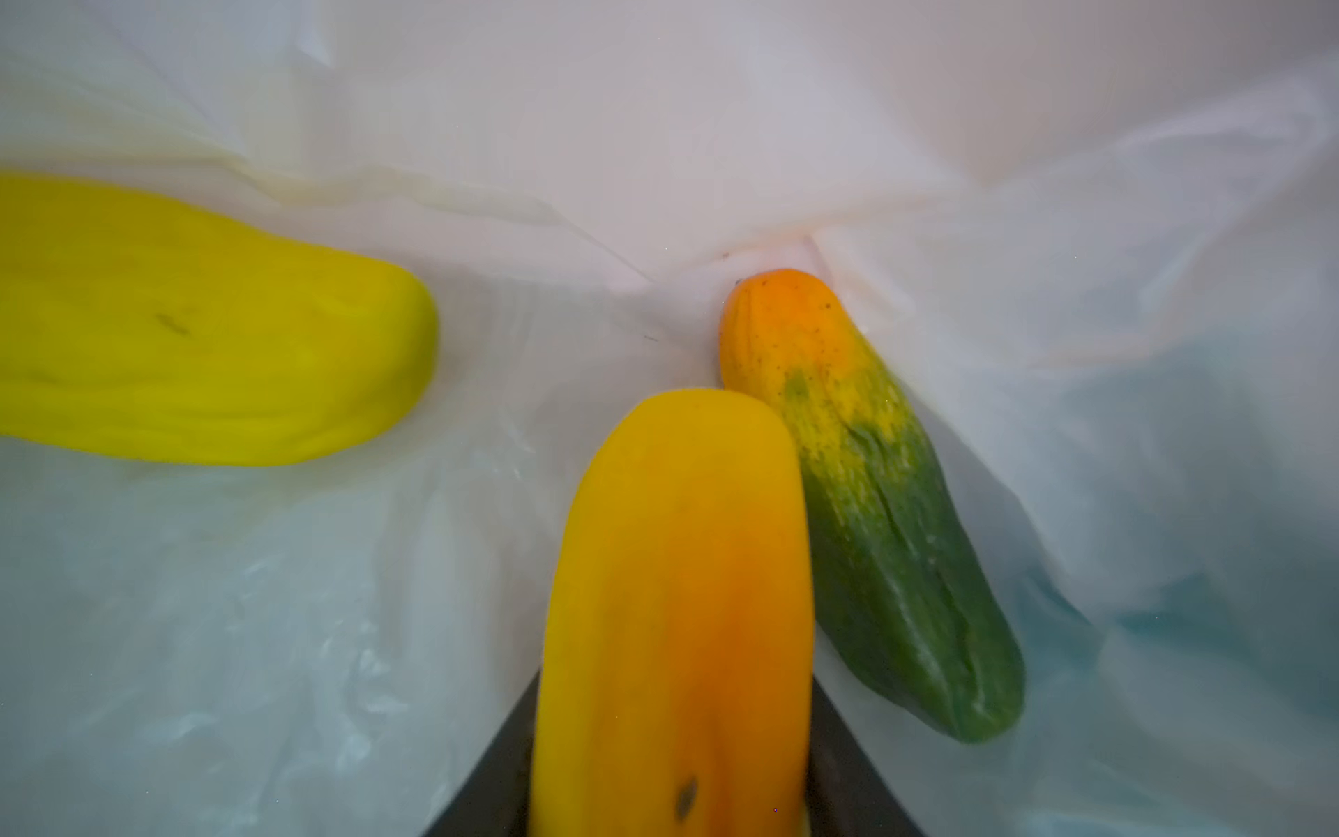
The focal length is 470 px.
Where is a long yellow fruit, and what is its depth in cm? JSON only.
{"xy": [206, 341], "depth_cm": 9.2}
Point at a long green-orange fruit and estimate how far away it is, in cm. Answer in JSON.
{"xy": [913, 623], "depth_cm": 11.0}
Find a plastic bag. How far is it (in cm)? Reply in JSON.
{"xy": [272, 640], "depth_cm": 11.1}
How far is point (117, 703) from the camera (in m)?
0.101
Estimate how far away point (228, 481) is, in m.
0.119
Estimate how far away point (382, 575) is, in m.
0.121
